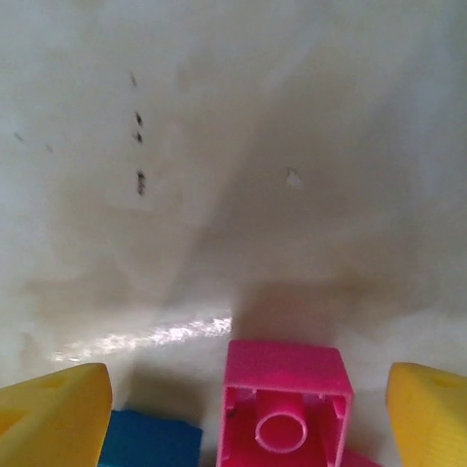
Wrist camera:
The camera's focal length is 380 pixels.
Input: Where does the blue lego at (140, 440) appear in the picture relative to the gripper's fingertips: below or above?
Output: below
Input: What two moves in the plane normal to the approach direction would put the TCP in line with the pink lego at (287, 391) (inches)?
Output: right 0.4 / down 0.3
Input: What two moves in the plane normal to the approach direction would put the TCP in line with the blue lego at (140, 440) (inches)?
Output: left 1.3 / down 1.3
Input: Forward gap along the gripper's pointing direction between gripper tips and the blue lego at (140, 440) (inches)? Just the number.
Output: 0.3
